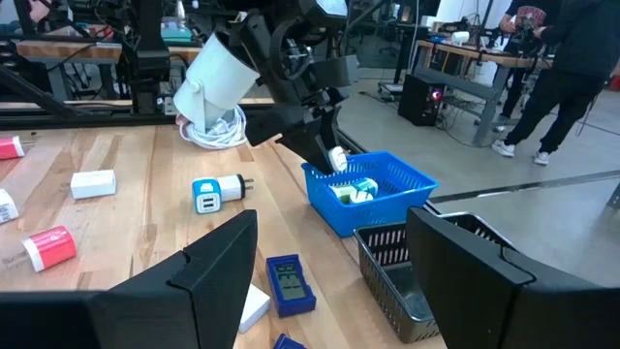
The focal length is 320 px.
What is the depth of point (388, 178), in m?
0.483
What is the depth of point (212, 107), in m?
0.567
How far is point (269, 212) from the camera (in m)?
0.424
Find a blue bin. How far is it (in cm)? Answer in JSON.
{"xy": [384, 169], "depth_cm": 49.0}
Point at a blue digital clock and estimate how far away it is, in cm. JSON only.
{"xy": [294, 297], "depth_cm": 29.4}
